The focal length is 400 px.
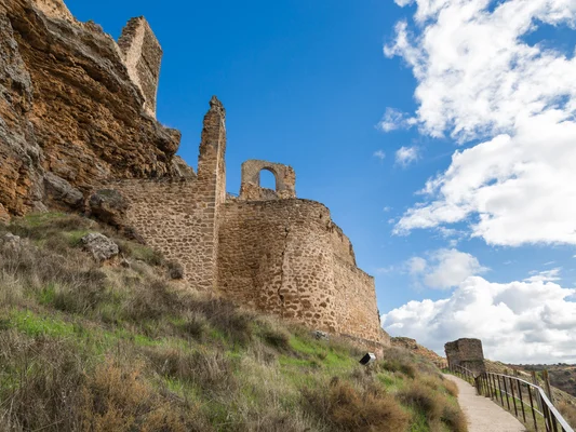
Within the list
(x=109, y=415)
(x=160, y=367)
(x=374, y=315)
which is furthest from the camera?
(x=374, y=315)

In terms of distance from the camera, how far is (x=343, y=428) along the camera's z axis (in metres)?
4.27

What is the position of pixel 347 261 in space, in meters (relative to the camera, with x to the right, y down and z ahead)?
(2.96, 2.29, 20.18)

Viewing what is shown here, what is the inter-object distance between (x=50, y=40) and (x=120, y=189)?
17.6ft

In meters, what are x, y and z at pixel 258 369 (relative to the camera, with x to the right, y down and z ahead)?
(-0.38, 1.99, 5.21)

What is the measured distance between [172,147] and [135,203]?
419 centimetres

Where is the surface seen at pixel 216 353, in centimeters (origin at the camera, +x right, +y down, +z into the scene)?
(-89, 173, 504)

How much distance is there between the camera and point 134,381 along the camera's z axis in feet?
9.81

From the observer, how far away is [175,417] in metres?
3.00

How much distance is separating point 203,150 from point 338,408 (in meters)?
11.8

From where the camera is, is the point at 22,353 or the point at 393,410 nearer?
the point at 22,353

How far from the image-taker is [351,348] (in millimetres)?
11855

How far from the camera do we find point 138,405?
2.88 metres

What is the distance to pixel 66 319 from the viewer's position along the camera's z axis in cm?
504

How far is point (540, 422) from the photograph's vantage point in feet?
28.5

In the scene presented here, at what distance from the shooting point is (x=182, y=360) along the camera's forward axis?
443 cm

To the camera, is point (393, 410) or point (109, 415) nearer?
point (109, 415)

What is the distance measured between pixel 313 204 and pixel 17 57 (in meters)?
10.5

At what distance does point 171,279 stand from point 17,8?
9.69 meters

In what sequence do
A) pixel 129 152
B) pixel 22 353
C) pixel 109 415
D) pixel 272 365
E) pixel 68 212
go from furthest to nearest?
pixel 129 152 → pixel 68 212 → pixel 272 365 → pixel 22 353 → pixel 109 415

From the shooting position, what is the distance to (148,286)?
844cm

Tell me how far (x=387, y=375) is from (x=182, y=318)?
18.2 feet

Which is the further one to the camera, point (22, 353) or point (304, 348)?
point (304, 348)
